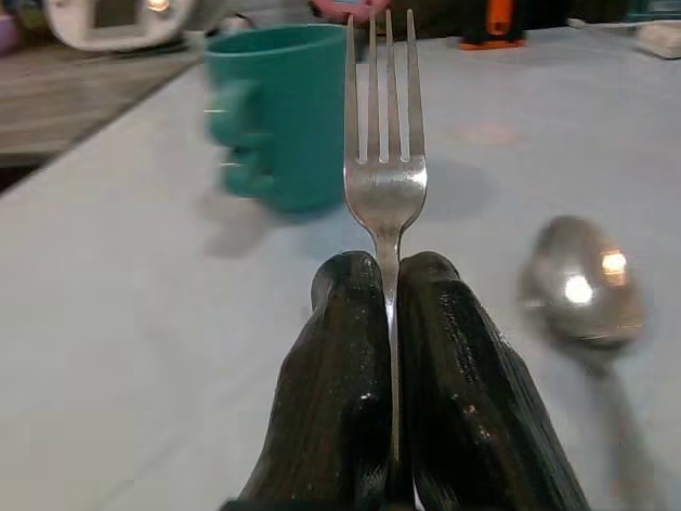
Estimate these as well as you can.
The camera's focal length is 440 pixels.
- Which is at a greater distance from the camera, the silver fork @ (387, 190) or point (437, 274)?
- the silver fork @ (387, 190)
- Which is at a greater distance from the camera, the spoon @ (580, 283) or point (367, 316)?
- the spoon @ (580, 283)
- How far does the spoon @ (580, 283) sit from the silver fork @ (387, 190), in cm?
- 10.7 centimeters
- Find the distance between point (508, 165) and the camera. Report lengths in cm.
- 29.7 centimeters
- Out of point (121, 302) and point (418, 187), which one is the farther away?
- point (121, 302)
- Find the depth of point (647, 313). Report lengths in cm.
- 17.3 centimeters
